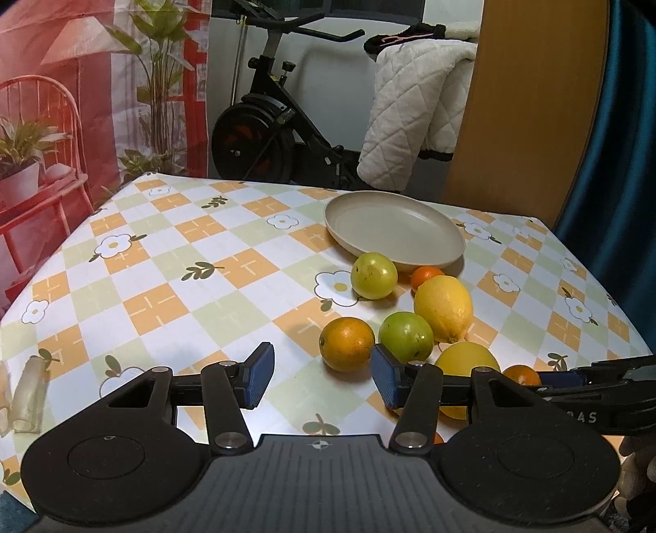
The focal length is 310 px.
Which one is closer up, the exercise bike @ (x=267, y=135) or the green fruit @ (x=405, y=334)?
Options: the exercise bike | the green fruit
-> the green fruit
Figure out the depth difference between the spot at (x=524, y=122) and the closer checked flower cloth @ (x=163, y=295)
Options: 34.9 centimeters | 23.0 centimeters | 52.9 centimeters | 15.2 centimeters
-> 23.0 centimeters
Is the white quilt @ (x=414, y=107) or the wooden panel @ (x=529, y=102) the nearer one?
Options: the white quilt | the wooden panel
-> the wooden panel
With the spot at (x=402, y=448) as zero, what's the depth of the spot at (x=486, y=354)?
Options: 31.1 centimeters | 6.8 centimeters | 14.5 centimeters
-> 14.5 centimeters
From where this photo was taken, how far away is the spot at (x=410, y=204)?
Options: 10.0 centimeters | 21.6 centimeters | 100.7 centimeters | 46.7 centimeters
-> 46.7 centimeters
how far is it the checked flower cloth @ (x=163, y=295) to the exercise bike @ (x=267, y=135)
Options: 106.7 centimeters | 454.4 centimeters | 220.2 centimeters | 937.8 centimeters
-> 106.7 centimeters
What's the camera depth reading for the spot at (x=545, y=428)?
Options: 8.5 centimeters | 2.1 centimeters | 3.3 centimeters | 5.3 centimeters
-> 5.3 centimeters
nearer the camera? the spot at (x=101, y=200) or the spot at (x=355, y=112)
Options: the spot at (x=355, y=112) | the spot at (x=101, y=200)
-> the spot at (x=101, y=200)
